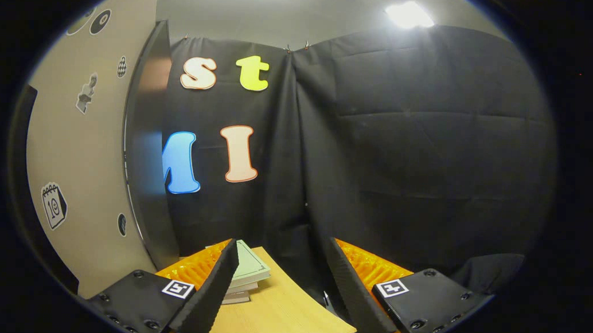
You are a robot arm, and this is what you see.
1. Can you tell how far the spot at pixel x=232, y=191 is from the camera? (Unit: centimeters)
It's roughly 77.7 centimeters from the lens.
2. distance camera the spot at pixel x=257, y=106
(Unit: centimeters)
It's roughly 86.7 centimeters from the lens.
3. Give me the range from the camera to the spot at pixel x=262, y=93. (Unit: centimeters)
About 88.5 centimeters from the camera.
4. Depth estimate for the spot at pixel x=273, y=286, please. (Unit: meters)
It's about 0.508 meters away.
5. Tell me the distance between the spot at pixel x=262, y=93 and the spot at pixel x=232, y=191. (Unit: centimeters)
About 58.7 centimeters.
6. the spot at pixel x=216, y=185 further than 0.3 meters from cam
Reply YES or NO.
YES
